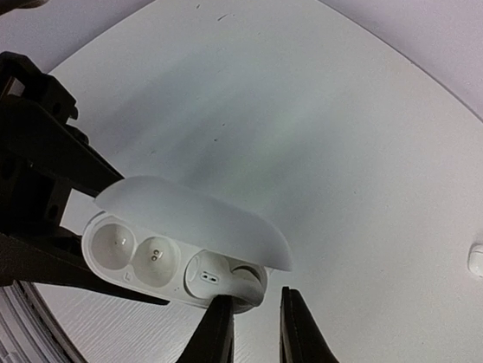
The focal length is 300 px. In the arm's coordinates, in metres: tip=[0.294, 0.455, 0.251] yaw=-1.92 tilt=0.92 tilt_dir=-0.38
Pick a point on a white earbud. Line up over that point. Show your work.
White earbud: at (211, 278)
Going straight down, the gripper lands at: (252, 307)
Gap right in the picture: about -0.013 m
Gap up in the picture: about 0.010 m
Picture right, in the arm's axes = (cos(yaw), sin(yaw)) = (cos(-1.92), sin(-1.92)) = (-0.342, -0.940)
Picture up, in the arm's axes = (-sin(yaw), cos(yaw)) = (0.940, -0.342)
Move = gap right * picture right + gap up * picture up = -0.013 * (-0.342, -0.940) + 0.010 * (0.940, -0.342) = (0.014, 0.009) m
Goal = tip + move = (0.294, 0.455) + (0.014, 0.009) = (0.308, 0.464) m
Distance to move = sqrt(0.014^2 + 0.009^2) = 0.017 m
Lined up before the move (within 0.02 m)? 0.017 < 0.02, so yes
